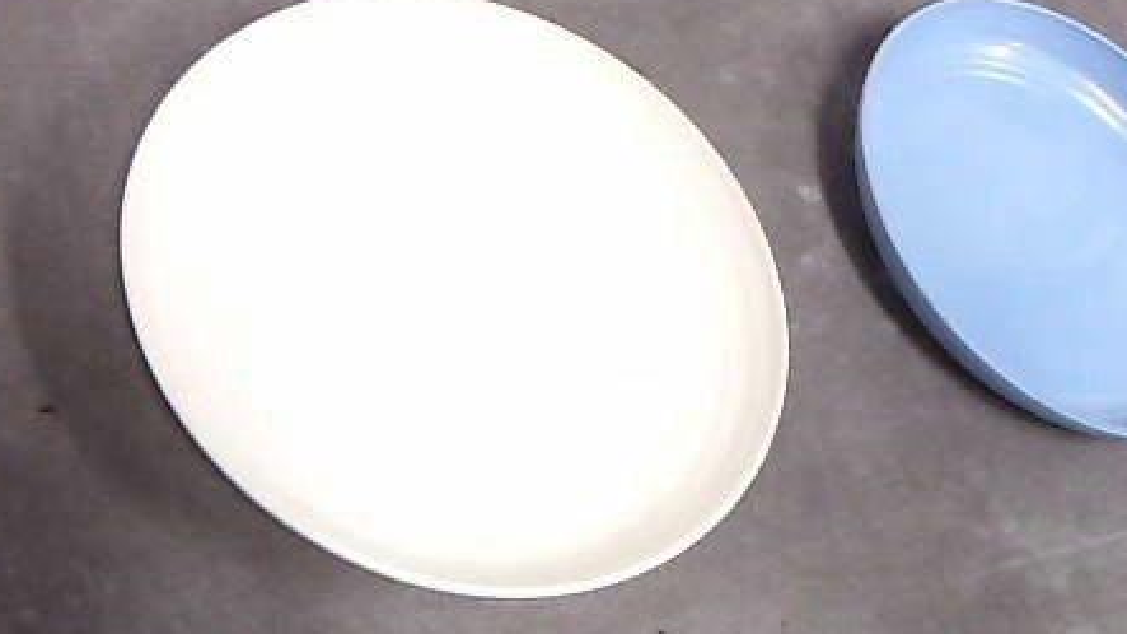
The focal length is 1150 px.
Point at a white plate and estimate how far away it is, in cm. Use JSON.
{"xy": [454, 286], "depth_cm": 36.8}
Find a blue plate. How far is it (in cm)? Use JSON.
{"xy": [1067, 212], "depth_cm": 48.8}
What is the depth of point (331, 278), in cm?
35.2
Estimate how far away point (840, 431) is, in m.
0.41
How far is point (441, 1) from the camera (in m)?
0.38
